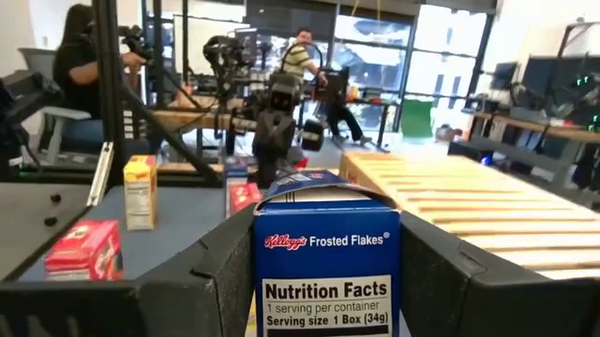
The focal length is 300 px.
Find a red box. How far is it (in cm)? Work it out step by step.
Position in the image: (84, 257)
Edges: (49, 251), (120, 249)
Size in the image = sqrt((120 - 49)**2 + (251 - 249)**2) = 71 px
True size ~ 7.2 cm
Distance from the camera = focal length * true size / size in the image = 300 * 7.2 / 71 = 30.4 cm
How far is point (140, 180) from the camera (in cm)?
51.1
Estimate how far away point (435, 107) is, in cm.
482.7
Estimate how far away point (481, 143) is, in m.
3.65
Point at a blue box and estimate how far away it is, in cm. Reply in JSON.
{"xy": [328, 223], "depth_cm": 8.2}
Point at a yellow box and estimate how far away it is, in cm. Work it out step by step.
Position in the image: (141, 168)
Edges: (140, 155), (140, 229)
Size in the image = 229 - 155 = 74 px
True size ~ 13.4 cm
Distance from the camera = focal length * true size / size in the image = 300 * 13.4 / 74 = 54.3 cm
